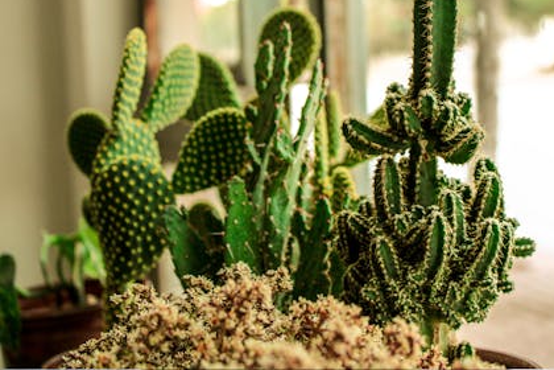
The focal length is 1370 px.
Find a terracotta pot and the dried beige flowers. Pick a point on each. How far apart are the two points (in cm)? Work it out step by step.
Terracotta pot: at (483, 353), depth ≈ 72.4 cm
Dried beige flowers: at (248, 329), depth ≈ 59.6 cm
Gap across the image ≈ 12.0 cm
Depth gap = 72.4 - 59.6 = 12.8 cm
Straight-line distance = √(gap across the image² + depth gap²) = √(12.0² + 12.8²) = 17.5 cm
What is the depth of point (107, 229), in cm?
84.6
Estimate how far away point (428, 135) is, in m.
0.671
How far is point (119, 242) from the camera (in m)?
0.838
